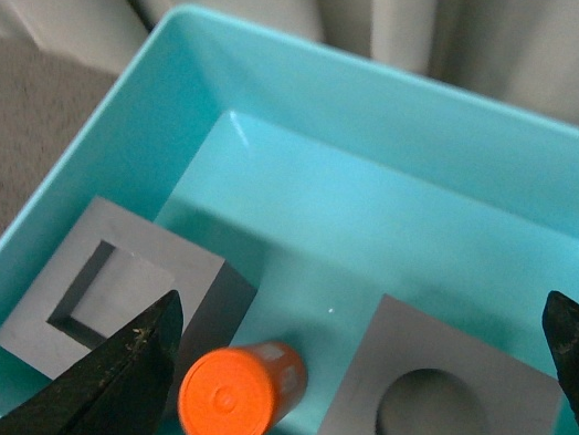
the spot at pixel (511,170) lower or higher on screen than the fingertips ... higher
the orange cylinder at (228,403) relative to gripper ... left by 49 millimeters, down by 109 millimeters, forward by 51 millimeters
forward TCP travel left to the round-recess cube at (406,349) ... 68 millimeters
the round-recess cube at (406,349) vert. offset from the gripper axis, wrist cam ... down by 92 millimeters
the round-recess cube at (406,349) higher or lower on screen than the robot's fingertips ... lower
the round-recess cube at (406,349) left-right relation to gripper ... right
